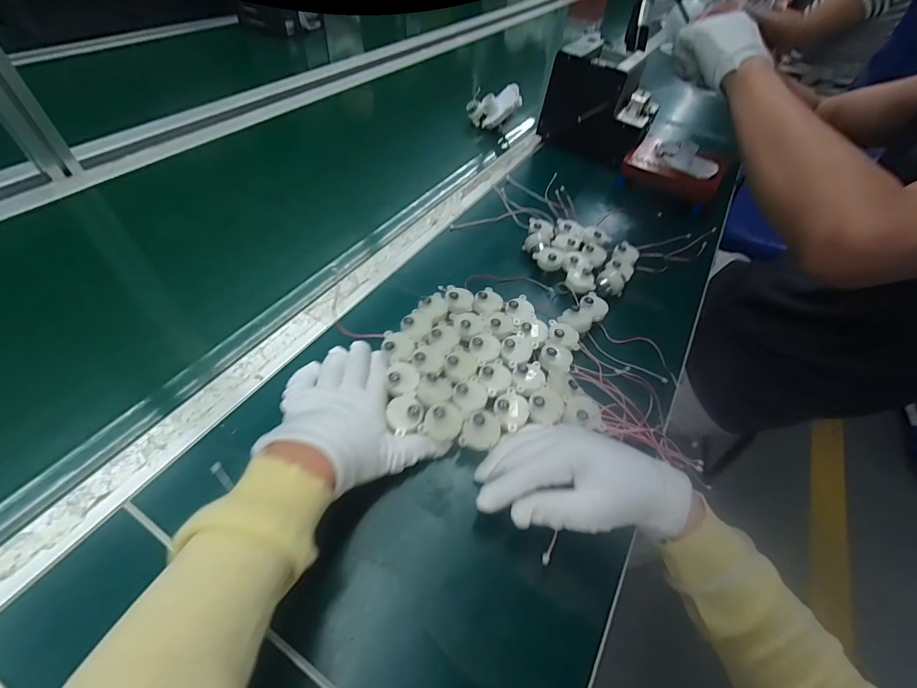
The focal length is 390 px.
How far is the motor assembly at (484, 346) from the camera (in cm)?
39.6
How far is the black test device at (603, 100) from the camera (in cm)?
70.4
